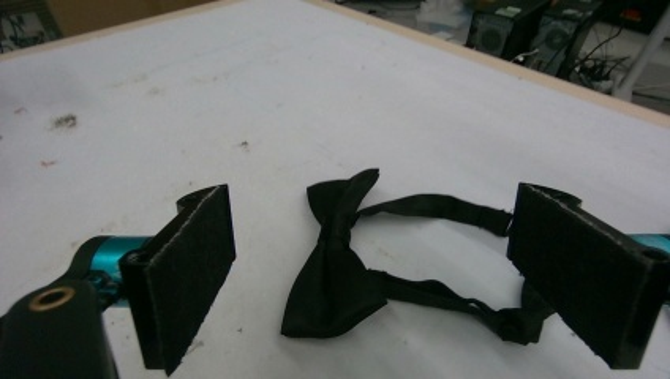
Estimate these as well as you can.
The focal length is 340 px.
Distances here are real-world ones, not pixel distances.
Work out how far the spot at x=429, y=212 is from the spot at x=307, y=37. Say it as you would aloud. Twelve inches.
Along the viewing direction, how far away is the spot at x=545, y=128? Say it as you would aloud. Ten inches.
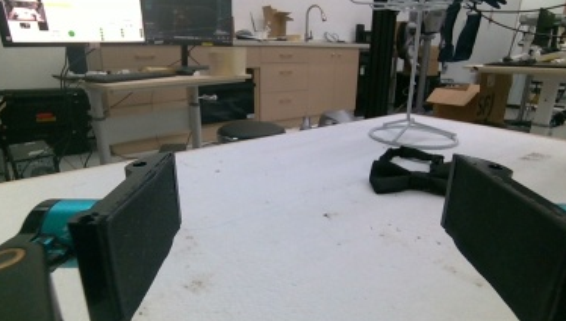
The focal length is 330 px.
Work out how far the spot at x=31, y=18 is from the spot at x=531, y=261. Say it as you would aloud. Sixty-eight inches.
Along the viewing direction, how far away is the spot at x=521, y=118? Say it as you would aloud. One hundred thirty-one inches.
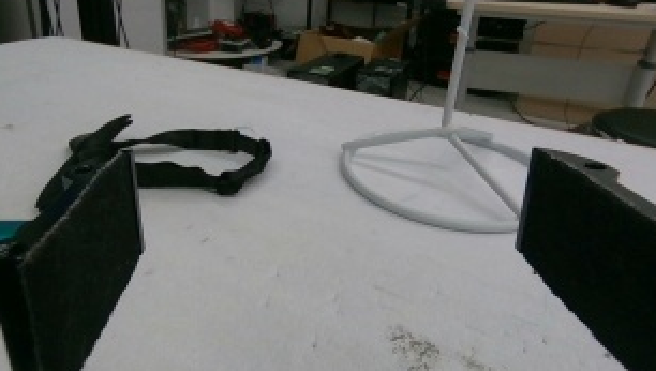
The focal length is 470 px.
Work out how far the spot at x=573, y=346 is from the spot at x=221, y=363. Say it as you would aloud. Five inches.
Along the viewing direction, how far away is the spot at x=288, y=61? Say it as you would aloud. One hundred twenty-nine inches.
